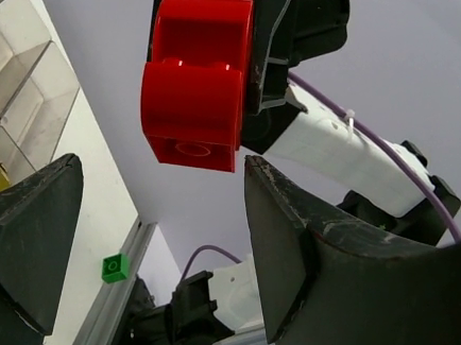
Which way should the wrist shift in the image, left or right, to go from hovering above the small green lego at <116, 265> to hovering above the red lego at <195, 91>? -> right
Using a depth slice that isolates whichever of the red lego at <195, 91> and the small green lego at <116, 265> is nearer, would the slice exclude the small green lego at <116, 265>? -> yes
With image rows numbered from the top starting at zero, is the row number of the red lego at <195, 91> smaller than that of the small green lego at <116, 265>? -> yes
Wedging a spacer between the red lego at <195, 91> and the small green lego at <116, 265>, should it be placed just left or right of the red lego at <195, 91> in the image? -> left
